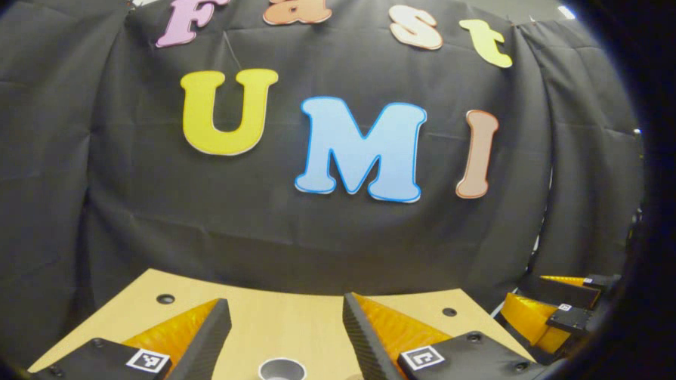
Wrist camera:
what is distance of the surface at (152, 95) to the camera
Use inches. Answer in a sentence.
The surface at (152, 95) appears at a camera distance of 22.6 inches.

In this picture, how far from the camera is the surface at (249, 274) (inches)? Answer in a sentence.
The surface at (249, 274) is at a depth of 25.9 inches.

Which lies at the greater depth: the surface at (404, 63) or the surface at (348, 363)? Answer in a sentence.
Seen from the camera, of the surface at (404, 63) and the surface at (348, 363) the further one is the surface at (404, 63).

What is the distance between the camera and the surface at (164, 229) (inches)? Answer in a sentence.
The camera is separated from the surface at (164, 229) by 23.9 inches.

